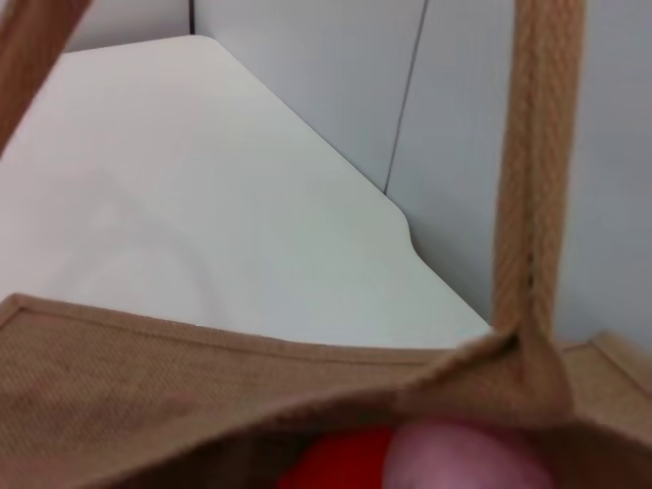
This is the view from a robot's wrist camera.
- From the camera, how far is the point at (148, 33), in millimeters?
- 761 millimeters
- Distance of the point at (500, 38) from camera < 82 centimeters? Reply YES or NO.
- YES
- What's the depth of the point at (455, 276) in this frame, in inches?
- 19.3 inches
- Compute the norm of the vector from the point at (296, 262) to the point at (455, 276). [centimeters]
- 13.1 centimeters
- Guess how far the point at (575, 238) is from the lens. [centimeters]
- 38.2 centimeters
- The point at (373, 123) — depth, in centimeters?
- 52.5 centimeters
